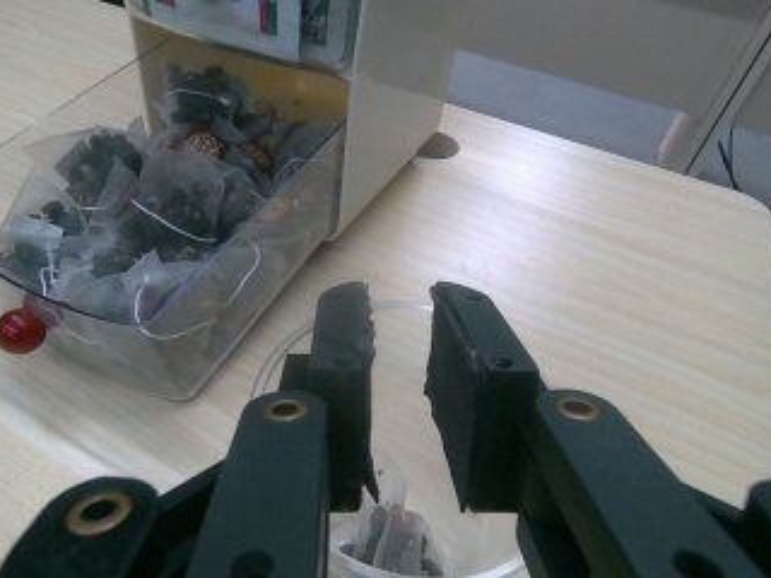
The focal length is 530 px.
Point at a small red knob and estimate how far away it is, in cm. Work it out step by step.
Position in the image: (20, 328)
Edges: (19, 309), (19, 352)
Size in the image = 352 - 309 = 43 px
Real size ≈ 1.6 cm
Distance = focal length · real size / size in the image = 530 · 1.6 / 43 = 19.7 cm
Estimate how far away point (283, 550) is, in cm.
4.8
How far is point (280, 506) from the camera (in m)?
0.053
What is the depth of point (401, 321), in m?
0.264
